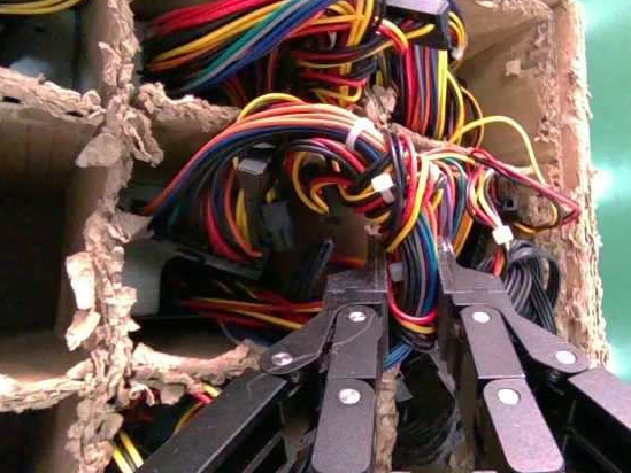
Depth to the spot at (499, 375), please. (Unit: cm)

about 8.7 centimeters

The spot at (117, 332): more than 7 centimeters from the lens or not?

yes

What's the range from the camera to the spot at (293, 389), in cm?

about 9.6 centimeters

